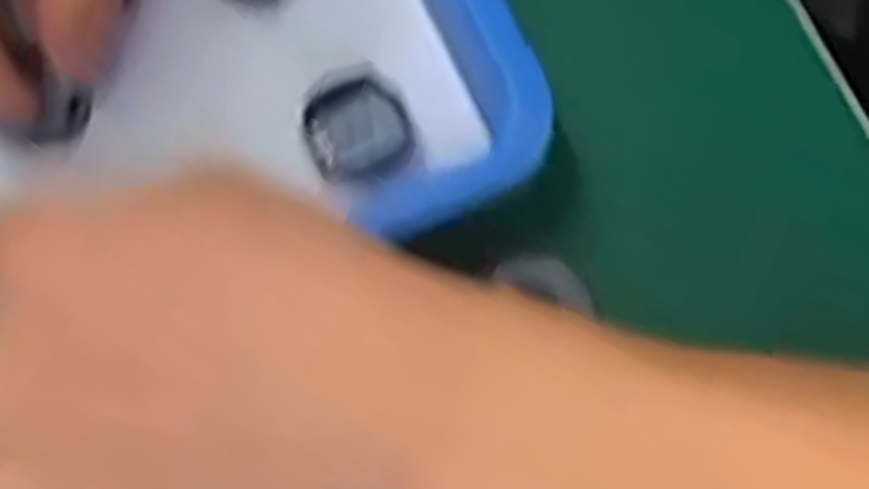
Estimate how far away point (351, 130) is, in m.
0.33
